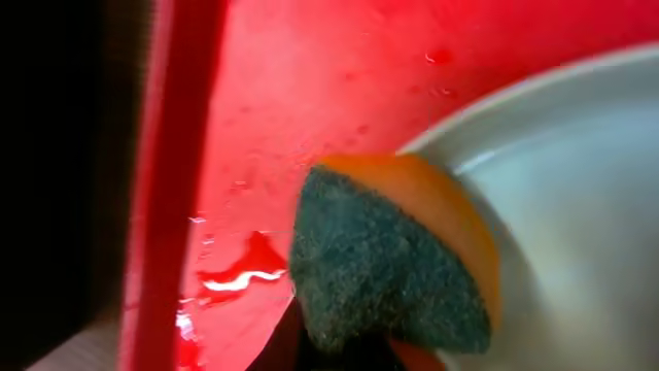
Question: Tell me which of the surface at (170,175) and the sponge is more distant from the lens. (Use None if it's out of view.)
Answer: The surface at (170,175)

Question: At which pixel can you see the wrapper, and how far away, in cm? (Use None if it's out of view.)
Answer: None

